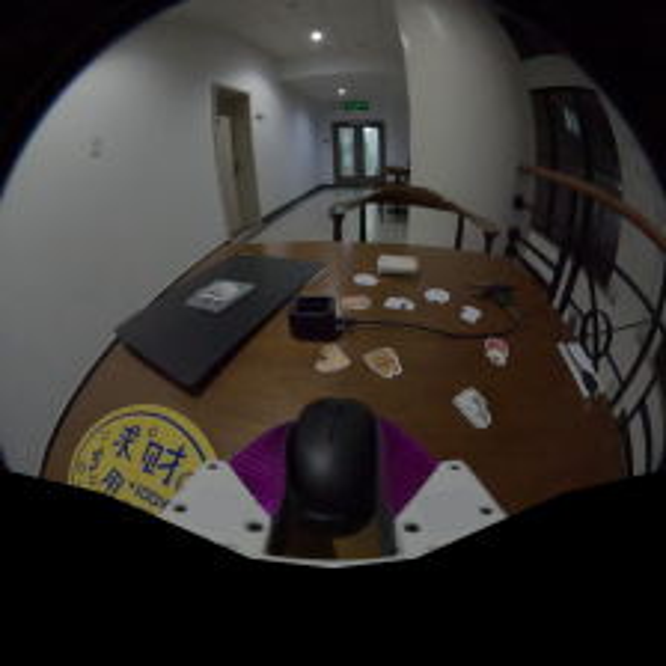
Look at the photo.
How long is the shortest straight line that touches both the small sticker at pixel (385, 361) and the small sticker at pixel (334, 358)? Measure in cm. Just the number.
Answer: 1.7
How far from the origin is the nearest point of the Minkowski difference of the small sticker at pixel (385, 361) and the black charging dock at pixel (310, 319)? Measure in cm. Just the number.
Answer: 4.4
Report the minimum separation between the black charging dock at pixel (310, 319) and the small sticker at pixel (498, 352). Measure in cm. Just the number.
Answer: 17.3
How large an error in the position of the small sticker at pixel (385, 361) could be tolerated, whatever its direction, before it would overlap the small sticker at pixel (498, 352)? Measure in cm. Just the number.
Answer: 10.8
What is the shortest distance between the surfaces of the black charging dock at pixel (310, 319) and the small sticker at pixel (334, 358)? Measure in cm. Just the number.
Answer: 1.0
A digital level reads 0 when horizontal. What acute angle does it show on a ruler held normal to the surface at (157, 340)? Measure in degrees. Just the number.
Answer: 87
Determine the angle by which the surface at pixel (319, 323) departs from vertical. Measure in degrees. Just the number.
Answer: 9
